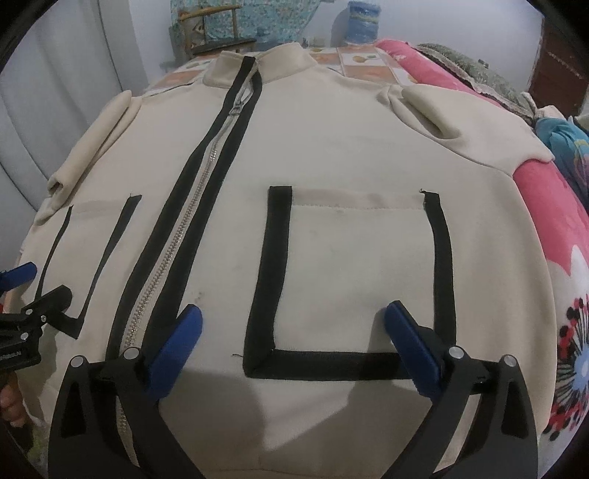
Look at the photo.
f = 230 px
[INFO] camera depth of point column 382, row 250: 5.0 inches.
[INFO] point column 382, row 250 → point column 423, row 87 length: 10.5 inches.
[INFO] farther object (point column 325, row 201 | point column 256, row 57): Point column 256, row 57.
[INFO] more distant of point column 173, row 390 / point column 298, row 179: Point column 298, row 179.
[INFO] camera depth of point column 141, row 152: 7.6 inches.
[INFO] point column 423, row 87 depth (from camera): 8.5 inches.
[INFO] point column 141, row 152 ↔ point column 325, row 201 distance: 7.9 inches.
